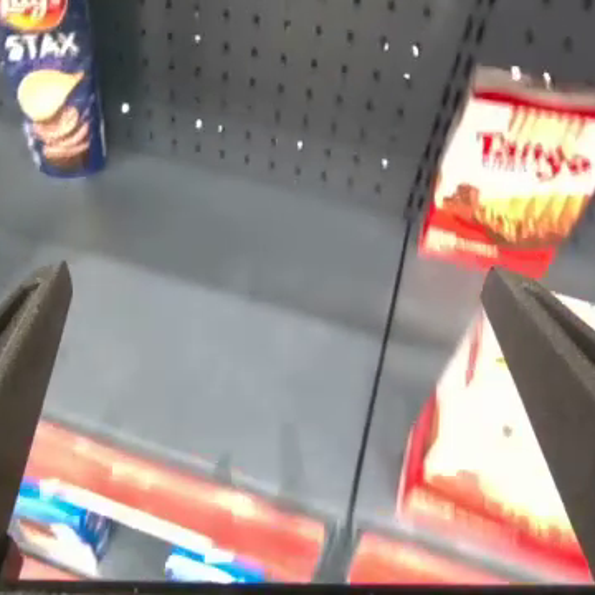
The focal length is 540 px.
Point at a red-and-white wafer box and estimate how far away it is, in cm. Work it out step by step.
Pixel: (524, 167)
Edge pixels: (443, 153), (593, 191)
Span in the image = √((593 − 443)² + (191 − 153)²) = 155 px
Actual span ≈ 11.7 cm
Distance from the camera = focal length × actual span ÷ span in the image = 540 × 11.7 ÷ 155 = 40.8 cm
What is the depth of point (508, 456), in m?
0.239
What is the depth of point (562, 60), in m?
0.388
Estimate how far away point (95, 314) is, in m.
0.399
